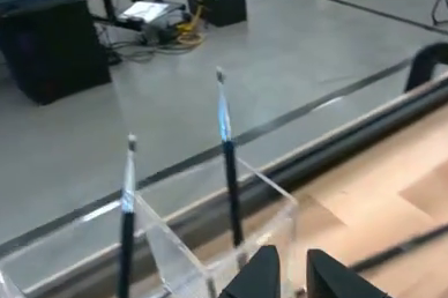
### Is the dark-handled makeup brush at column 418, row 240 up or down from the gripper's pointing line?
Down

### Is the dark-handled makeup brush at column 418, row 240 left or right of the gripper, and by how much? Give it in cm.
Right 9.8 centimeters

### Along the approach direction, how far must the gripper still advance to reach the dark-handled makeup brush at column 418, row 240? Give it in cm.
Around 13.8 centimeters

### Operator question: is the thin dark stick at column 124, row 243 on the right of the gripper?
No

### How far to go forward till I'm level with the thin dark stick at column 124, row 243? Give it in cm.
Around 6.6 centimeters

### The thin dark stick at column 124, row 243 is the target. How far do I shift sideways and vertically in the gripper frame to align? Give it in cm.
Left 7.7 centimeters, then down 2.7 centimeters

